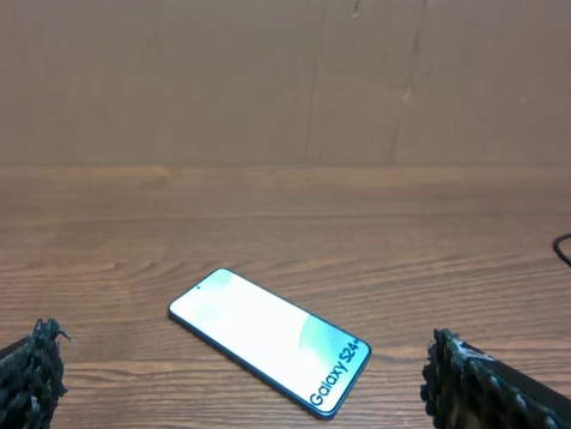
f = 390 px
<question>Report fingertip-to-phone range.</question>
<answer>0.215 meters</answer>
